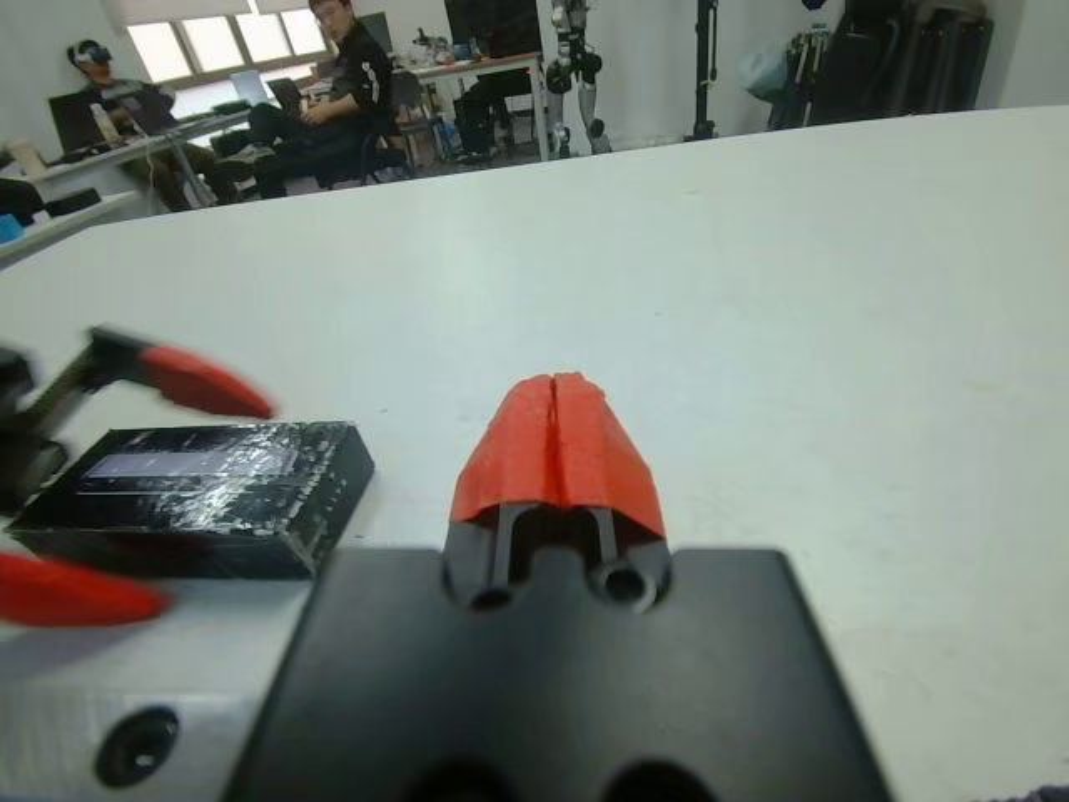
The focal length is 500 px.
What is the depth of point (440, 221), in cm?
47.5
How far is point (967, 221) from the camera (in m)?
0.31
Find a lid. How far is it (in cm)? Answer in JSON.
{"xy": [202, 485], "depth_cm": 16.6}
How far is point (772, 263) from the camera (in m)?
0.30
